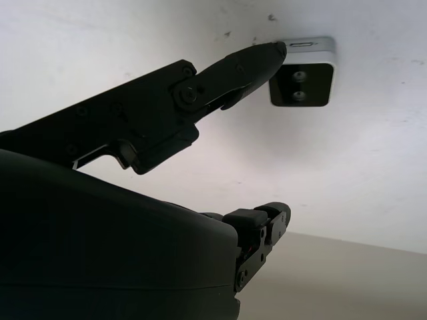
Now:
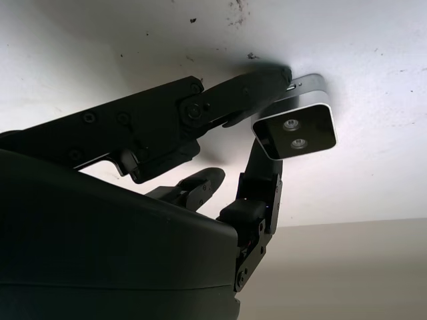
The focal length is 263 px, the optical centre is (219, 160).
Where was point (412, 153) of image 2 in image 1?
[404, 159]
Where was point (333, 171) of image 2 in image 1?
[330, 165]
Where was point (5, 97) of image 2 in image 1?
[75, 18]
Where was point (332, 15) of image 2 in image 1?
out of view
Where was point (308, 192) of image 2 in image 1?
[305, 187]
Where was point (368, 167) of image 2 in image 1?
[363, 167]
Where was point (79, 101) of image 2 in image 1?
[129, 33]
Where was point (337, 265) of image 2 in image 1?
[321, 280]
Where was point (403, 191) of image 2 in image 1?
[396, 208]
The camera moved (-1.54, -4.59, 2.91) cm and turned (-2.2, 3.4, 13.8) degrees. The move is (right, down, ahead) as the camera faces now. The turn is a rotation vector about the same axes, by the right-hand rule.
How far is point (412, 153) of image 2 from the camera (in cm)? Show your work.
Same point in image 1: (404, 159)
Lens distortion: small
With the camera's turn undone = (404, 159) rotated by (2.2, -3.4, -13.8) degrees = (376, 108)
Disparity in y = 108 − 153 = -45 px
Pixels from centre = 108 − 160 = -52 px
Depth = (focal length × move down − pixels from centre × move ahead) ÷ disparity = (263 × (-4.59) − (-52) × 2.91) ÷ (-45) = (-1207.17 − (-151.32)) ÷ (-45) = -1055.85 ÷ (-45) = 23.5 cm
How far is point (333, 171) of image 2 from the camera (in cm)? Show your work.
Same point in image 1: (330, 165)
Lens distortion: small
With the camera's turn undone = (330, 165) rotated by (2.2, -3.4, -13.8) degrees = (309, 131)
Disparity in y = 131 − 171 = -40 px
Pixels from centre = 131 − 160 = -29 px
Depth = (focal length × move down − pixels from centre × move ahead) ÷ disparity = (263 × (-4.59) − (-29) × 2.91) ÷ (-40) = (-1207.17 − (-84.39)) ÷ (-40) = -1122.78 ÷ (-40) = 28.1 cm
